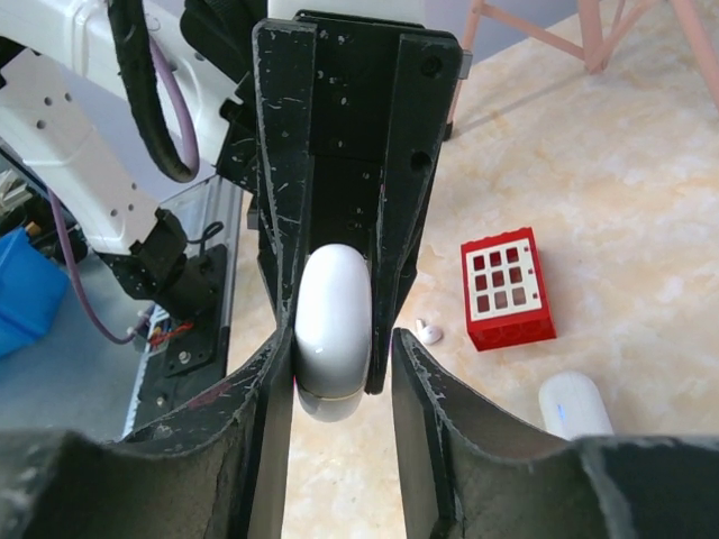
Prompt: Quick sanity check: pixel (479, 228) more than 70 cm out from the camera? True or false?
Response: false

